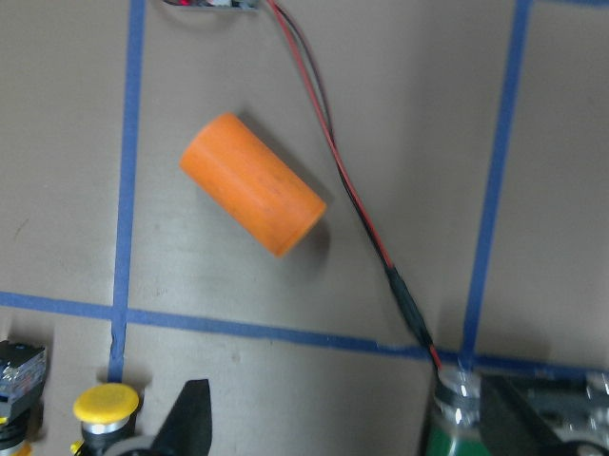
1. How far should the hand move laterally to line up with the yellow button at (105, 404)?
left by 14.2 cm
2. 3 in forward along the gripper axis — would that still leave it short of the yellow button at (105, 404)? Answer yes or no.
yes
